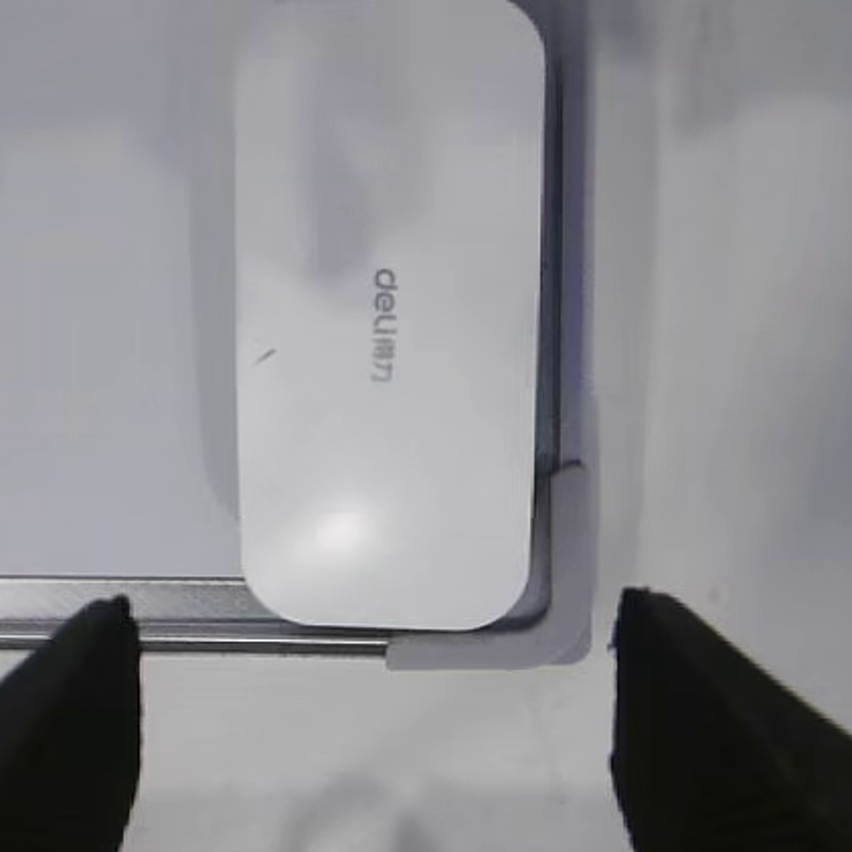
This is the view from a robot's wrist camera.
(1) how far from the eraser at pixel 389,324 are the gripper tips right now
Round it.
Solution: Something like 0.09m.
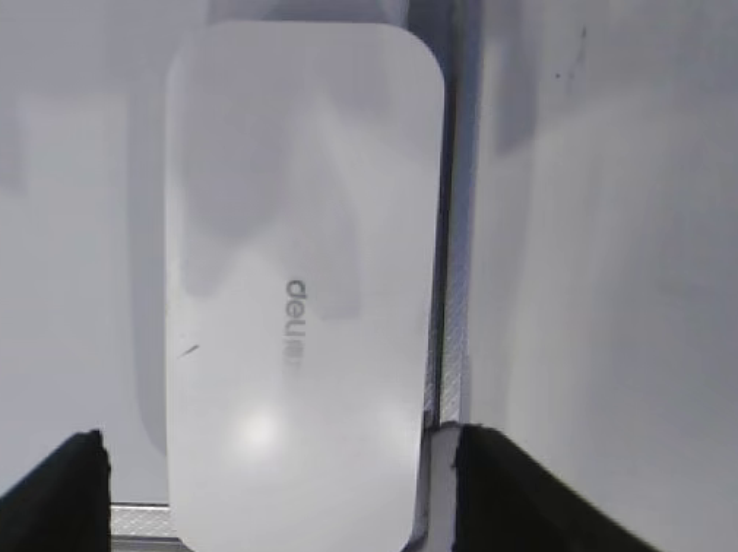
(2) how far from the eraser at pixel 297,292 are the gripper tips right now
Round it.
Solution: Something like 0.05m.
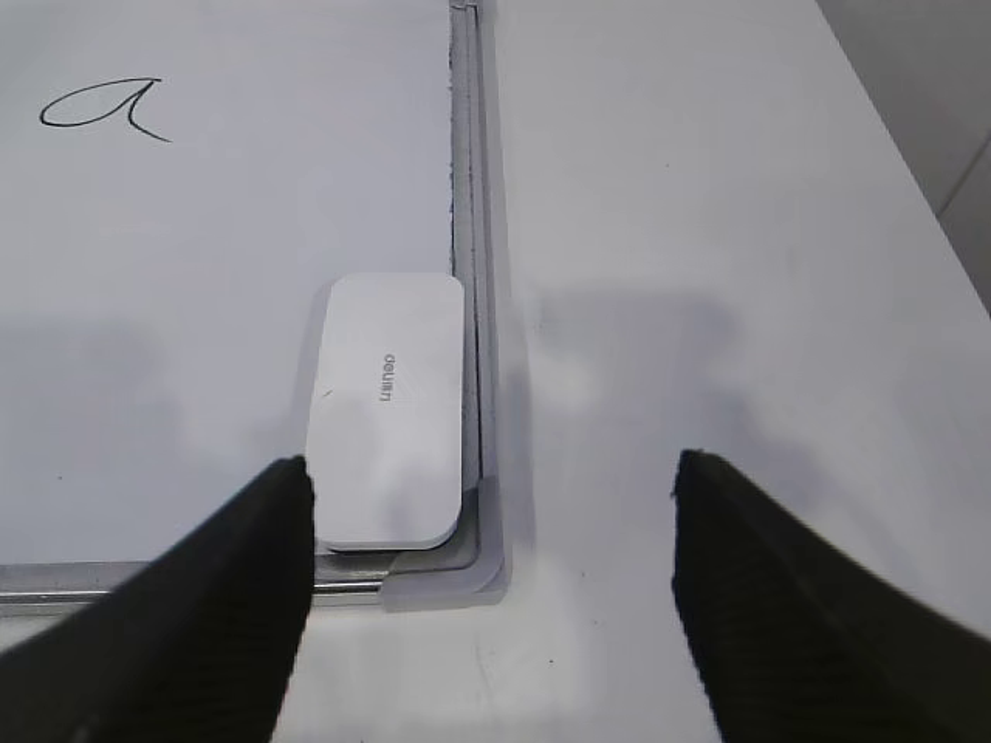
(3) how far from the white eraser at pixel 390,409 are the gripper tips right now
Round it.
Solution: Something like 0.18m.
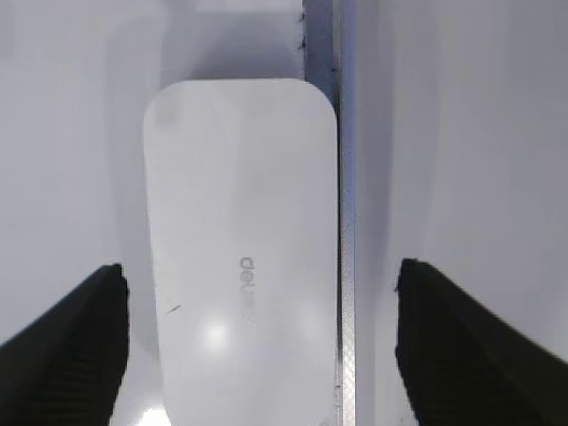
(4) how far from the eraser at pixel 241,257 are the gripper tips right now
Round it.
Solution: Something like 0.05m.
